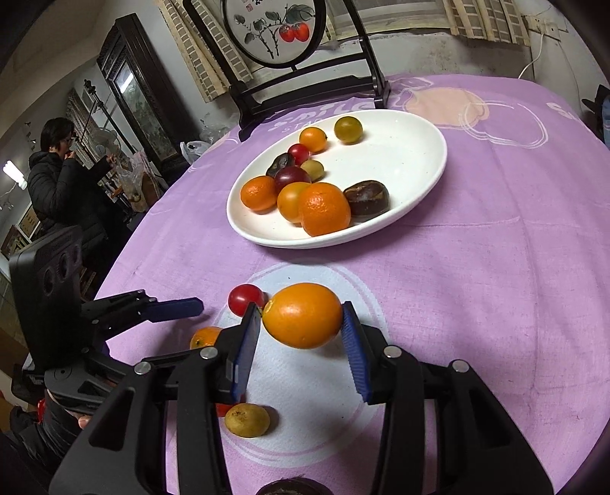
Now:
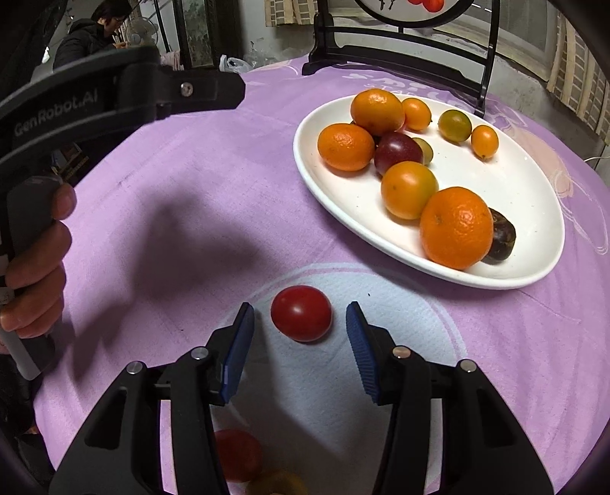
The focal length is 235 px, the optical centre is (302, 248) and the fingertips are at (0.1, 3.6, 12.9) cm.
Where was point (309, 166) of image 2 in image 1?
[235, 218]
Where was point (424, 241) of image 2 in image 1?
[306, 229]
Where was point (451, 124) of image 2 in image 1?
[343, 130]
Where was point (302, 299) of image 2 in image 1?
[241, 291]
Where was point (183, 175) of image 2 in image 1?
[174, 254]
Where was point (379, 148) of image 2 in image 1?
[276, 184]
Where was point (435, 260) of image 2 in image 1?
[314, 237]
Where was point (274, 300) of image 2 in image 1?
[228, 298]
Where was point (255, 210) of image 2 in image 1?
[219, 257]
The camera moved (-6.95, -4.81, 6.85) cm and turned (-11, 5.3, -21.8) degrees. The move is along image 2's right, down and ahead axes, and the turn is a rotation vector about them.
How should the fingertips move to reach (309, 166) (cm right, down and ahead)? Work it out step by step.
In image 1: (235, 218)
Lens distortion: small
Corrected for the turn = (235, 218) rotated by (11, -5.3, 21.8) degrees = (233, 140)
Disparity in x = 233 − 309 = -76 px
Pixels from centre = 233 − 302 = -69 px
Depth = (focal length × move right − pixels from centre × move ahead) ÷ disparity = (235 × (-6.95) − (-69) × 6.85) ÷ (-76) = (-1633.25 − (-472.65)) ÷ (-76) = -1160.6 ÷ (-76) = 15.3 cm
Right of the camera ≈ 0.5 cm
Down from the camera ≈ -5.6 cm
Offset = (right, down, depth) − fingertips = (0.5, -5.6, 15.3) − (0.1, 3.6, 12.9) = (0.4, -9.2, 2.4) cm
If I closed now, would that point be between the fingertips? no
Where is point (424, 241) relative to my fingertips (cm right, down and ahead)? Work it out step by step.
In image 1: (306, 229)
Lens distortion: too large to triangulate
Estimated depth ≈ 11.8 cm
Right of the camera ≈ 6.8 cm
Down from the camera ≈ -0.4 cm
Offset = (right, down, depth) − fingertips = (6.8, -0.4, 11.8) − (0.1, 3.6, 12.9) = (6.7, -4.0, -1.1) cm
If I closed now, would that point be between the fingertips? no
